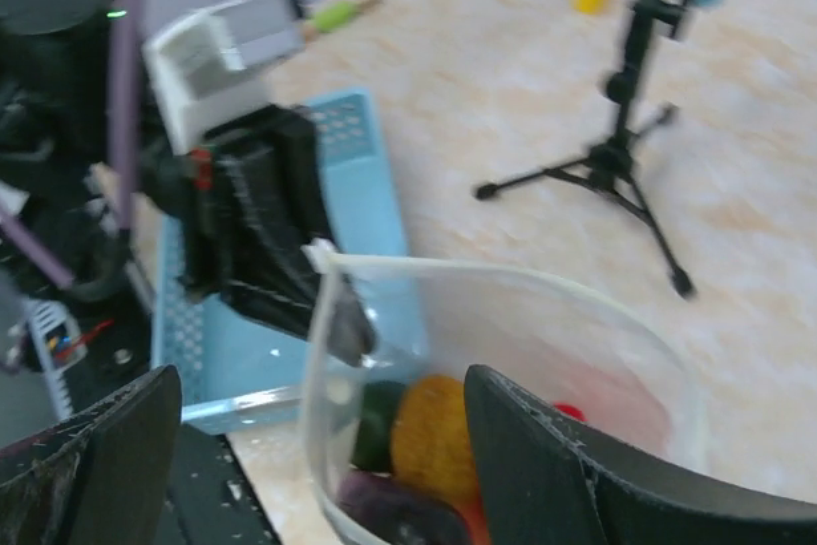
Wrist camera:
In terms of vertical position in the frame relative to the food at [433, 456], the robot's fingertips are further up.
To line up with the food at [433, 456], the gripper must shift right.
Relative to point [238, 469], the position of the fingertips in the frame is higher.
